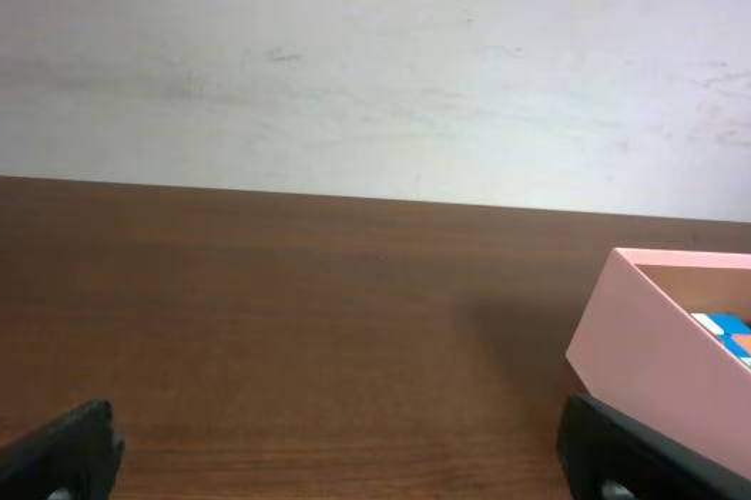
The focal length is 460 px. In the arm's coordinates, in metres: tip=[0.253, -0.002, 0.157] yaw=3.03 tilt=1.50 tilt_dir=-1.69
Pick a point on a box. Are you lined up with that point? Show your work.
Box: pixel (650, 362)
Spot straight below the gripper: below the image
Offset right in the image ≈ 0.204 m
Offset up in the image ≈ 0.153 m
Image right, in the arm's axes = (cos(yaw), sin(yaw)) = (cos(3.03), sin(3.03)) = (-0.994, 0.111)
Image up, in the arm's axes = (-sin(yaw), cos(yaw)) = (-0.111, -0.994)
Move = offset right * image right + offset up * image up = 0.204 * (-0.994, 0.111) + 0.153 * (-0.111, -0.994) = (-0.220, -0.129) m
New position = tip + move = (0.253, -0.002) + (-0.220, -0.129) = (0.033, -0.131) m
Distance to move = sqrt((-0.220)^2 + (-0.129)^2) = 0.255 m
Lined up (within 0.02 m)? 0.255 >= 0.02, so no
